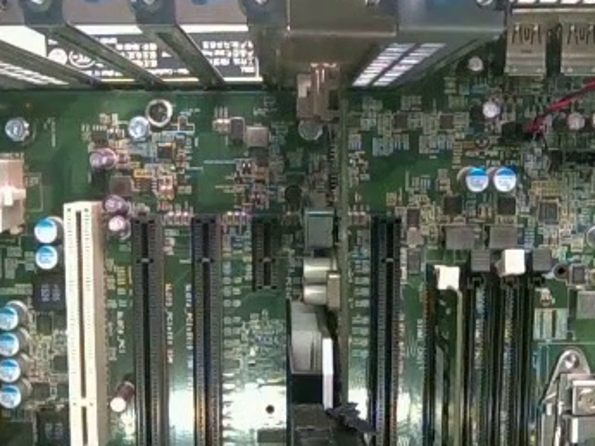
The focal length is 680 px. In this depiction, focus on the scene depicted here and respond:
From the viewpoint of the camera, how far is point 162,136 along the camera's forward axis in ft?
0.765

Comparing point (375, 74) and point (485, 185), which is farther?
point (485, 185)

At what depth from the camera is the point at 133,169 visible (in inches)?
9.21

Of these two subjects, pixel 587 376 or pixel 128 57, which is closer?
pixel 128 57

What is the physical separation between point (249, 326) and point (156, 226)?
0.156 feet

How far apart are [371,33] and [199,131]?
119 millimetres

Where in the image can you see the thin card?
(314,295)

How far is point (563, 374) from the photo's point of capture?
24.0cm

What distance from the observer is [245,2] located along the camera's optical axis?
0.123 metres

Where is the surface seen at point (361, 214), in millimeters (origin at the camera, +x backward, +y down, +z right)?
(-236, -3, 22)

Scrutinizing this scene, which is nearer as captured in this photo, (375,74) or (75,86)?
(375,74)

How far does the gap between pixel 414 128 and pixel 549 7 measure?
0.193 ft

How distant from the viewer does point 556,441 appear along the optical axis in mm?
240

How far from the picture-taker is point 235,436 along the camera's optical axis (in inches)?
9.52

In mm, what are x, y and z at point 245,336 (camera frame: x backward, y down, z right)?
(-239, 40, -18)

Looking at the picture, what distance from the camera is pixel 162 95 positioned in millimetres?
232

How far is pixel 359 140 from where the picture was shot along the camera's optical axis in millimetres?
234

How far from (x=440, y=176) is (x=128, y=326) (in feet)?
0.395
